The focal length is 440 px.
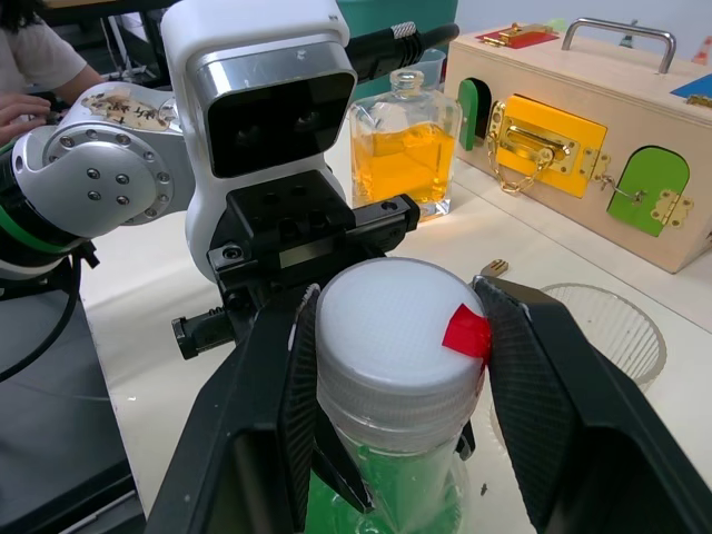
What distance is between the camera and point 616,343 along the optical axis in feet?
0.776

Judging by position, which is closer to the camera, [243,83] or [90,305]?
[243,83]

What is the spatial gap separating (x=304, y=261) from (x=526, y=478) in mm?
94

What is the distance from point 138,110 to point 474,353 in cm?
18.5

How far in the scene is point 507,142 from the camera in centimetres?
45.8

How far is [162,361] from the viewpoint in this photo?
31.2 centimetres

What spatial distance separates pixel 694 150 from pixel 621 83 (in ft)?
0.274

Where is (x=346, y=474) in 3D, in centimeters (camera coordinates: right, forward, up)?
(-0.2, 11.1, -5.4)

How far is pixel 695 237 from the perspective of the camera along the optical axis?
0.349m

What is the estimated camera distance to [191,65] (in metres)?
0.102

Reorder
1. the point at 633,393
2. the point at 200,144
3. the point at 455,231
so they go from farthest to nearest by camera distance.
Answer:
1. the point at 455,231
2. the point at 200,144
3. the point at 633,393

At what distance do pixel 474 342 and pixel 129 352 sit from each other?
304 mm

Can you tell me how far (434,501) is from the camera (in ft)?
0.388

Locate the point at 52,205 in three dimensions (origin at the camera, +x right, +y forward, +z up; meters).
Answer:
(-0.134, 0.192, 0.025)

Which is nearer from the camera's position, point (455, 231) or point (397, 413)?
point (397, 413)

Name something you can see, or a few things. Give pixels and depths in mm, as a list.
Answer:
- white cap (392, 335): 86 mm

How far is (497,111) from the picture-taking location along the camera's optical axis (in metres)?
0.460

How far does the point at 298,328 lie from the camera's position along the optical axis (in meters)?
0.077
